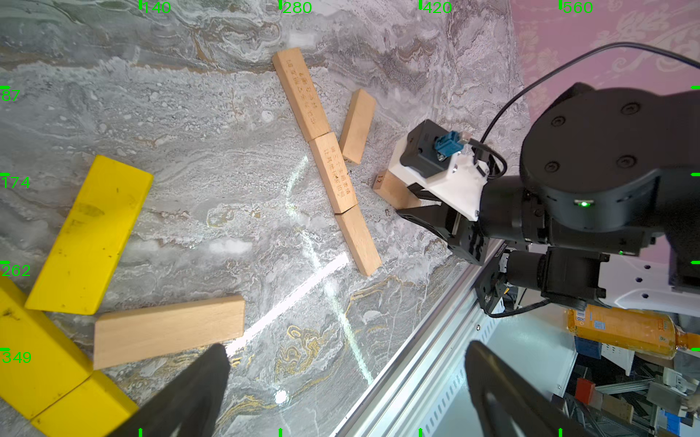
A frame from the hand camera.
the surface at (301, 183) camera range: 24 centimeters
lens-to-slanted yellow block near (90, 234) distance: 15 centimeters
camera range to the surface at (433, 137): 19 centimeters
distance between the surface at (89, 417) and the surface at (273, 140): 22 centimeters
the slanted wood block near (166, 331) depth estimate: 17 centimeters
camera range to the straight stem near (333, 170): 25 centimeters
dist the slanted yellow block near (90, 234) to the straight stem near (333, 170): 18 centimeters
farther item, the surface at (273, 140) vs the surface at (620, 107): the surface at (273, 140)
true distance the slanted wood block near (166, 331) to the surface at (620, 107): 30 centimeters
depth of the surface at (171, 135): 18 centimeters
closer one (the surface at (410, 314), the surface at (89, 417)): the surface at (89, 417)
